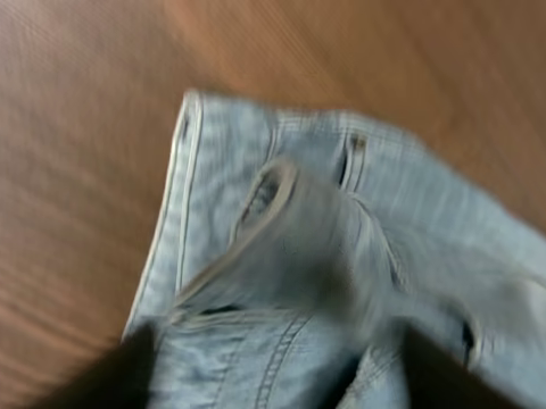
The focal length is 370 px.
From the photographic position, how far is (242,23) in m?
0.18

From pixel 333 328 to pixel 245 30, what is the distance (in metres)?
0.18

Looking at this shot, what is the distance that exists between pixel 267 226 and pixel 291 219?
13mm

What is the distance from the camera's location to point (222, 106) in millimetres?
182

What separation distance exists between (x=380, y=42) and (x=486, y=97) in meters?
0.10

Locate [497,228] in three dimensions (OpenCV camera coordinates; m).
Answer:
(0.173, 0.019, 0.278)

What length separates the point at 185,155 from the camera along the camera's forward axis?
18.1 centimetres

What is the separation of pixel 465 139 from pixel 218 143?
0.17 meters

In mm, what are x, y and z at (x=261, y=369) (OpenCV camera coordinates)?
(-7, 95, 211)

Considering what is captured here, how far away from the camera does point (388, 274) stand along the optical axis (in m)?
0.24

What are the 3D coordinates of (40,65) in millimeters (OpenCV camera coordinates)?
(-94, -57, 151)

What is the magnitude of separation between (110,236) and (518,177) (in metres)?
0.29

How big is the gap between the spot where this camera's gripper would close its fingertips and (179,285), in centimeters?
10.7

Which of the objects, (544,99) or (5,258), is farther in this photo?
(544,99)

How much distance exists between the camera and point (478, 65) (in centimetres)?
24.1

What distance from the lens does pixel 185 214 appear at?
186 millimetres

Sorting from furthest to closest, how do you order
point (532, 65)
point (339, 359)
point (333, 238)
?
1. point (532, 65)
2. point (339, 359)
3. point (333, 238)

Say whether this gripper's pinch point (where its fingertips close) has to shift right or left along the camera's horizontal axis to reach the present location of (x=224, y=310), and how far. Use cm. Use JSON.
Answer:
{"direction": "left", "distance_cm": 2.7}

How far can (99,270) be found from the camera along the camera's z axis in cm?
17.7

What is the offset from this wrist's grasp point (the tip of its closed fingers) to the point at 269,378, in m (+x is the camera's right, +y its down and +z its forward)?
(-0.004, 0.068, 0.119)

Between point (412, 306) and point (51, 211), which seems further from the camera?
point (412, 306)

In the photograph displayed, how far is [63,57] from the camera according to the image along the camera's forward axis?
0.15 m

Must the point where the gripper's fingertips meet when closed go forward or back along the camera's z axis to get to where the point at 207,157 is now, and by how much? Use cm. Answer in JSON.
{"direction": "forward", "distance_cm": 8.8}

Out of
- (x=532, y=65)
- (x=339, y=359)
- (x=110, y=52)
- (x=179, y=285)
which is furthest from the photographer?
(x=532, y=65)

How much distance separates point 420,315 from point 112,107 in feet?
0.77

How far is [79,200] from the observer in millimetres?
167

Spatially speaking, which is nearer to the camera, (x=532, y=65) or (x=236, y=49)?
(x=236, y=49)
